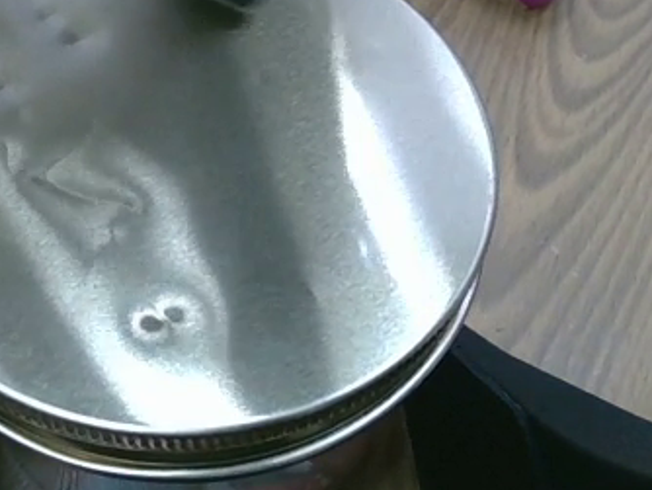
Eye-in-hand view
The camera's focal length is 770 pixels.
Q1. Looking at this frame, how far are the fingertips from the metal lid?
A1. 6.1 centimeters

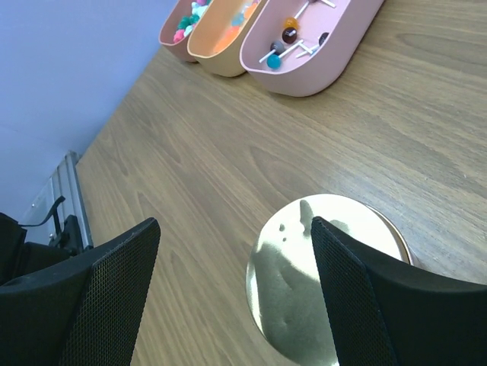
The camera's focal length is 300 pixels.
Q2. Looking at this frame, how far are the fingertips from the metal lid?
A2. 4.4 centimeters

